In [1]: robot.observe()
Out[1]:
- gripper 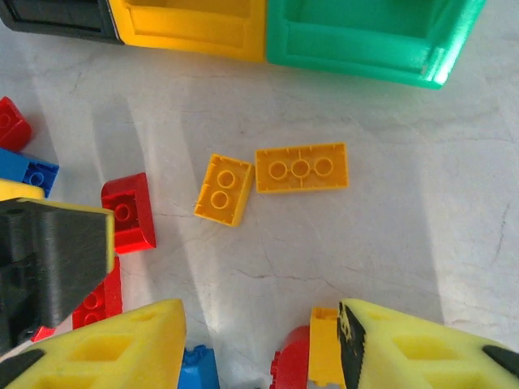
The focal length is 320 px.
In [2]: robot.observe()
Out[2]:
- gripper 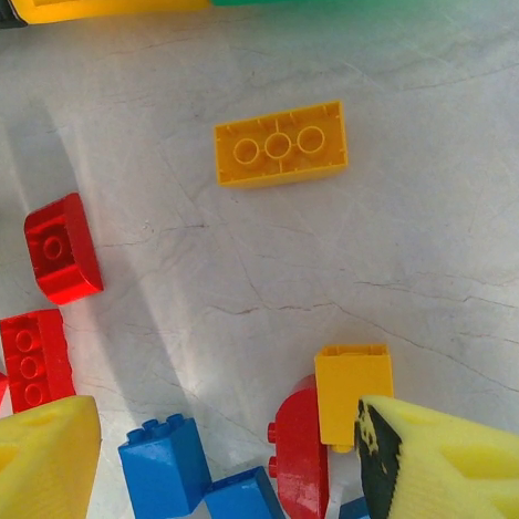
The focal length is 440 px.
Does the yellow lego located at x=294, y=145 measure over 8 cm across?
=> No
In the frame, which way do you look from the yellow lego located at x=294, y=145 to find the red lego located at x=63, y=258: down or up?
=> Down
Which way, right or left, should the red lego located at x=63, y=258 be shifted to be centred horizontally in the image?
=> Right
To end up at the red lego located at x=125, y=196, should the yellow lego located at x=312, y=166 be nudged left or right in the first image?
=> Left
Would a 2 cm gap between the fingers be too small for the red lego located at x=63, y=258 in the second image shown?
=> Yes
